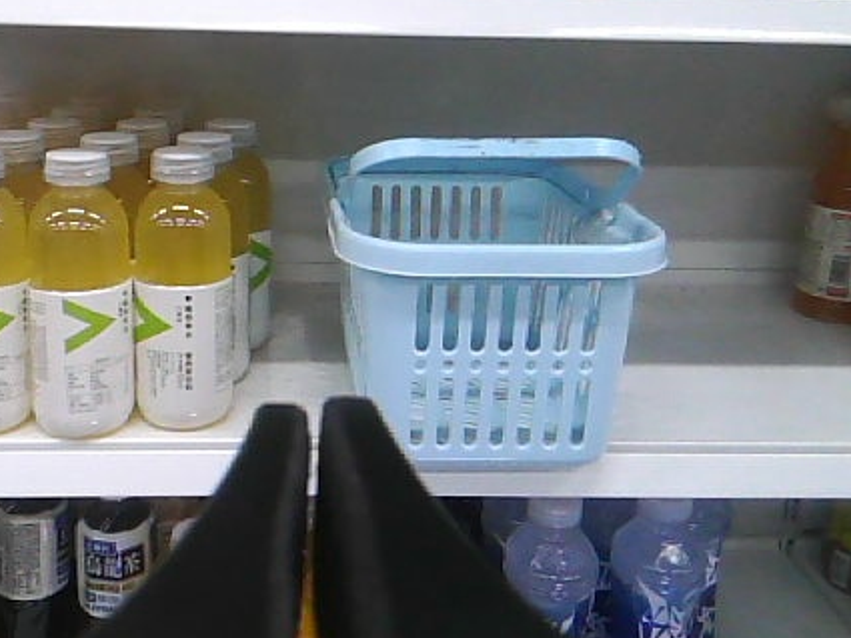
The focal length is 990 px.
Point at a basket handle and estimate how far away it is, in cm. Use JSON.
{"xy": [507, 153], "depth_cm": 56.5}
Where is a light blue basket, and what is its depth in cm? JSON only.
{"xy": [493, 261], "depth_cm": 55.1}
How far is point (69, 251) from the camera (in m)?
0.61
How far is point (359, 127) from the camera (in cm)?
94.2
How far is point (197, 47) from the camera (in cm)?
92.2
